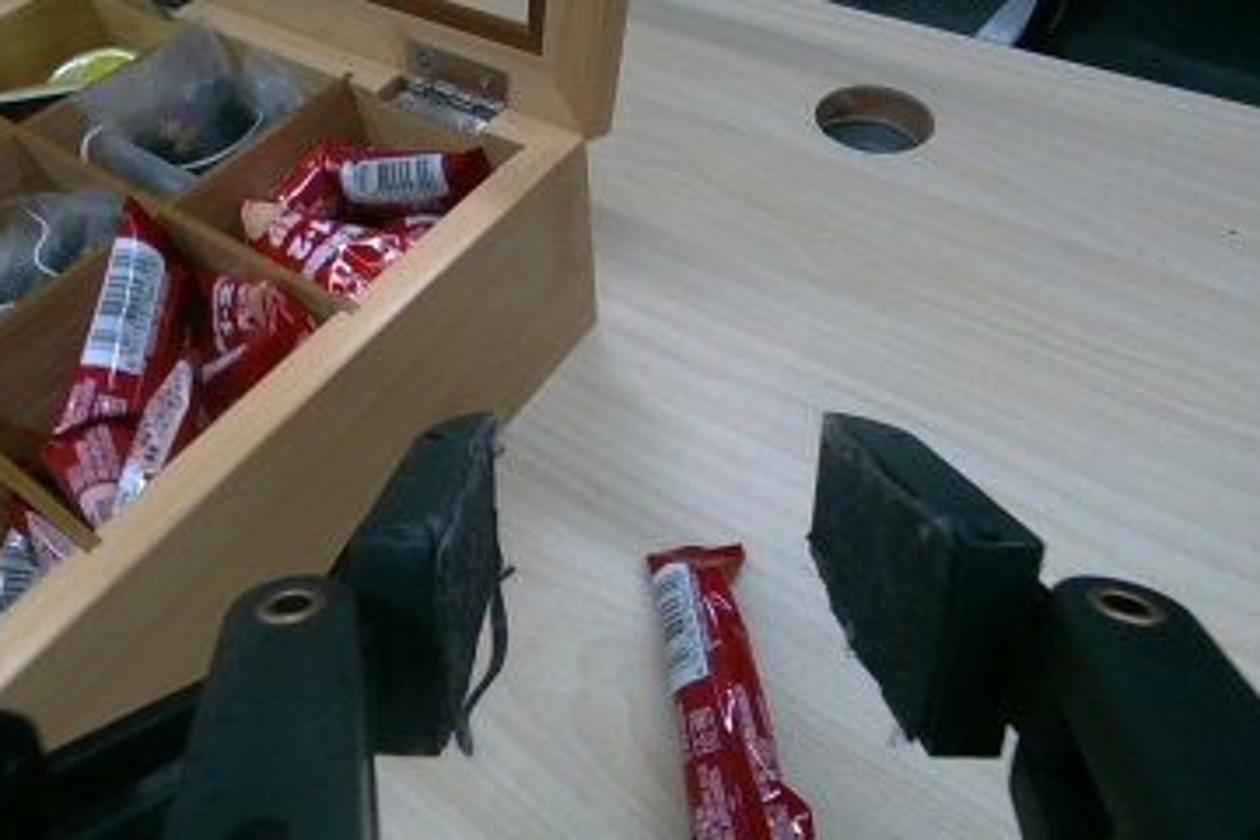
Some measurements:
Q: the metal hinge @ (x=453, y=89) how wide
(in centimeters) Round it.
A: 2 centimeters.
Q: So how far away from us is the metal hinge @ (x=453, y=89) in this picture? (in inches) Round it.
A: 9 inches.
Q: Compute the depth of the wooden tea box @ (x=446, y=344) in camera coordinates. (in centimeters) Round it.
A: 19 centimeters.
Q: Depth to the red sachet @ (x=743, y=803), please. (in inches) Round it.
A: 6 inches.
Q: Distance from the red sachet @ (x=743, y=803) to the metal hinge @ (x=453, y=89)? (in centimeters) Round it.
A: 20 centimeters.
